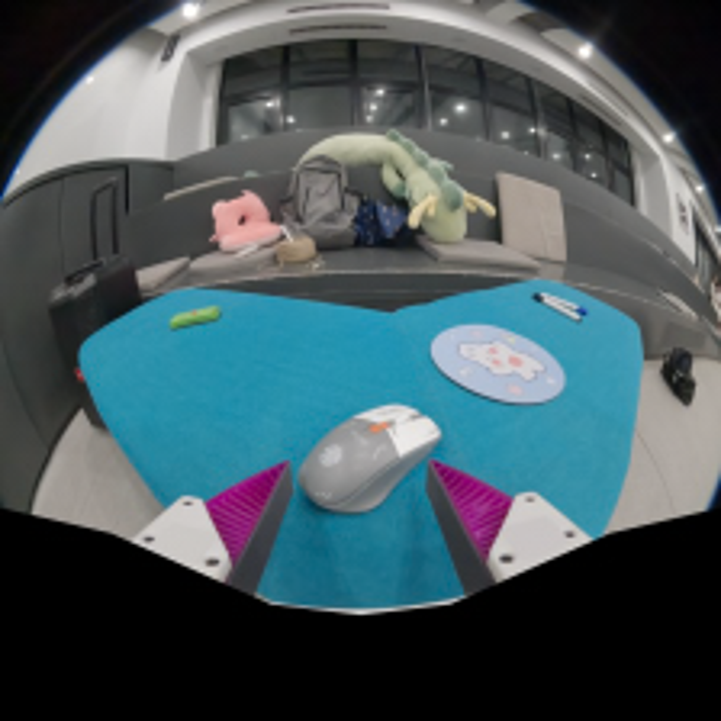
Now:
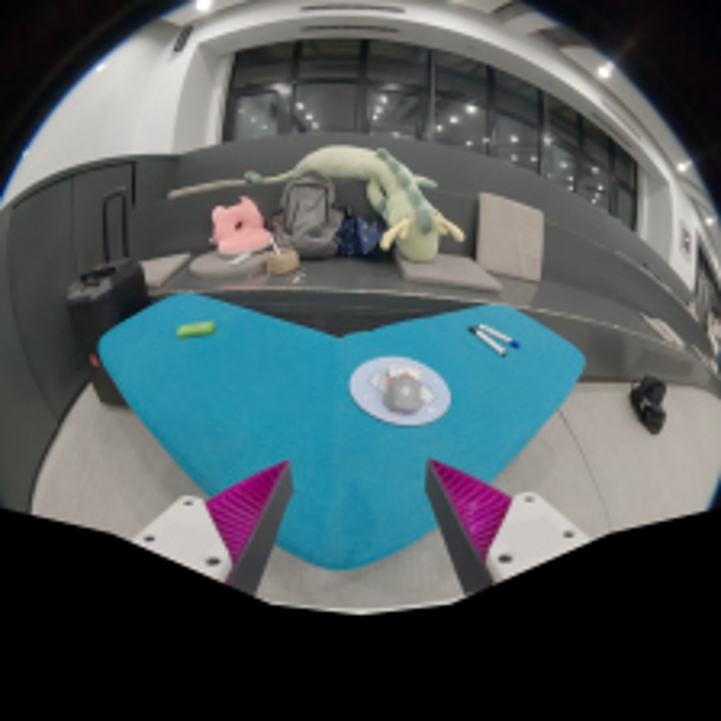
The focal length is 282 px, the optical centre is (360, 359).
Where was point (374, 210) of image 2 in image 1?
[392, 194]
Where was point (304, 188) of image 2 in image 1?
[314, 172]
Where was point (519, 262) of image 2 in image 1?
[545, 242]
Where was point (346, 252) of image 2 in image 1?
[365, 240]
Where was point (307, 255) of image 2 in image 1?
[323, 245]
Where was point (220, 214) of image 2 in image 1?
[221, 208]
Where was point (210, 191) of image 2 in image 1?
[209, 188]
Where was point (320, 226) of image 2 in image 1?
[335, 213]
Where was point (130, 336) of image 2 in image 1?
[115, 335]
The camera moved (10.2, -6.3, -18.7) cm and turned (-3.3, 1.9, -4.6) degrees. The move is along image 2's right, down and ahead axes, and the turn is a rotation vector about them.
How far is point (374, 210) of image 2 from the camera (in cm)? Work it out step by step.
Match in image 1: (392, 194)
Lens distortion: too large to triangulate
Depth by eye: about 132.6 cm
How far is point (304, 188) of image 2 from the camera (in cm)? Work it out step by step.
Match in image 1: (314, 172)
Lens distortion: too large to triangulate
Depth by eye: about 116.0 cm
